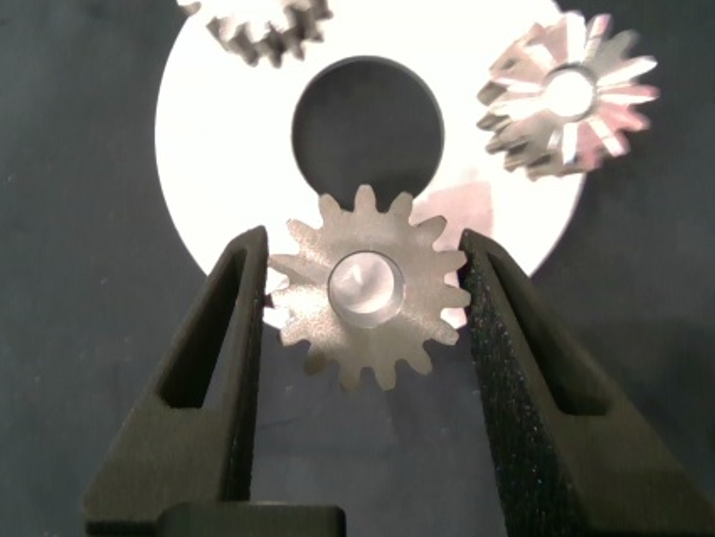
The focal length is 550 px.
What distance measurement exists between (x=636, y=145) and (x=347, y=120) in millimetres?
97

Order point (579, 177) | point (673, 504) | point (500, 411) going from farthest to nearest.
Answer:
1. point (579, 177)
2. point (500, 411)
3. point (673, 504)

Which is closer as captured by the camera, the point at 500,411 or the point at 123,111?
the point at 500,411

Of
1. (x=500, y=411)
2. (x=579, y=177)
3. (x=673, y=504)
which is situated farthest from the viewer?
(x=579, y=177)

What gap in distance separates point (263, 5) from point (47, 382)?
0.492ft

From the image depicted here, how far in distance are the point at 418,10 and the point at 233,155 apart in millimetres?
76

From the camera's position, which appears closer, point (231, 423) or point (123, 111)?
point (231, 423)

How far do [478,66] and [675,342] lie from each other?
116 millimetres

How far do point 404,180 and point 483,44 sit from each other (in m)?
0.050

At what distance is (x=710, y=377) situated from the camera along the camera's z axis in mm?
197

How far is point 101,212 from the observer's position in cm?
18.5

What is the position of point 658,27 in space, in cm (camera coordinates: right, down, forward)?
(9.8, -7.9, 18.5)

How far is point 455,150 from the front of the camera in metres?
0.182

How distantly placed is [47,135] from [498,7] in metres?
0.157

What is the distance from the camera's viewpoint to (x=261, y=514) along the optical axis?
0.061 meters

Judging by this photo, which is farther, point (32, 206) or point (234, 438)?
point (32, 206)

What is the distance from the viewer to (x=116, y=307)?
188mm

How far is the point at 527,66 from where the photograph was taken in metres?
0.147

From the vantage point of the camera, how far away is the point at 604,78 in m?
0.146

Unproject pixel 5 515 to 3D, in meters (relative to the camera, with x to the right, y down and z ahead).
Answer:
(-0.133, 0.093, 0.195)

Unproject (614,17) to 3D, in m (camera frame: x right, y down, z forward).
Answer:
(0.084, -0.082, 0.184)

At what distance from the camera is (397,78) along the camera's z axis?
18.2 cm

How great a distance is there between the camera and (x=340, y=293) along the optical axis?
11.4cm
